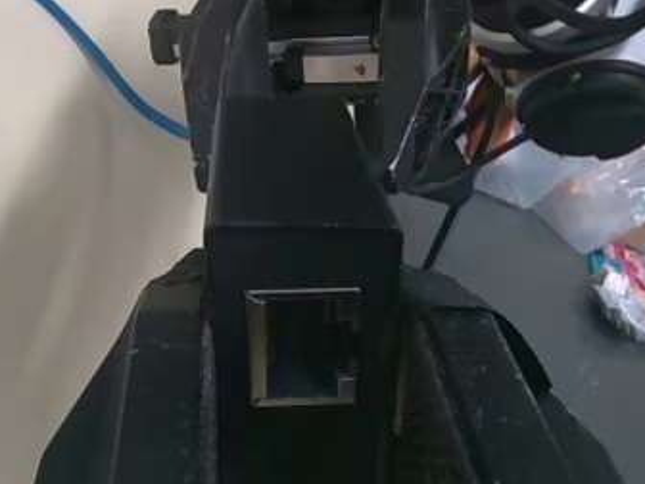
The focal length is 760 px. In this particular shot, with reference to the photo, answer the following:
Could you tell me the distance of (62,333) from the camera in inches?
8.77

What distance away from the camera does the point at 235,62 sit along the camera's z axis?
13.6cm

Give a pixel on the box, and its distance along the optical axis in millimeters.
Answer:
(296, 271), 79 millimeters

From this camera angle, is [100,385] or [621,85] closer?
[100,385]

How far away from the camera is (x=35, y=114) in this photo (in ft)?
0.96

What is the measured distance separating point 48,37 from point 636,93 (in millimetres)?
265

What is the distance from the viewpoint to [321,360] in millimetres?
81

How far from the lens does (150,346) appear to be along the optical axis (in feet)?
0.24

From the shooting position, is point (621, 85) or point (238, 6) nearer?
point (238, 6)

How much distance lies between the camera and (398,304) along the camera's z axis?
81mm

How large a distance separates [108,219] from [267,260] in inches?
8.11

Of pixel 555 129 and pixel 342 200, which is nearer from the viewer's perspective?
pixel 342 200

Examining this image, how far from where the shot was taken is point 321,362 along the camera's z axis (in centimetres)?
8.1

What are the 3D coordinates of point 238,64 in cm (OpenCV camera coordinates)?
(-1.5, -3.3, 13.7)

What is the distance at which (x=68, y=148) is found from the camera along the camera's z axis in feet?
0.94

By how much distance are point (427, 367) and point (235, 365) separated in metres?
0.02

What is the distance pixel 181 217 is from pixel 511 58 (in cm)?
16.5

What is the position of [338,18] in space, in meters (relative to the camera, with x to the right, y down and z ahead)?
(0.004, -0.054, 0.180)
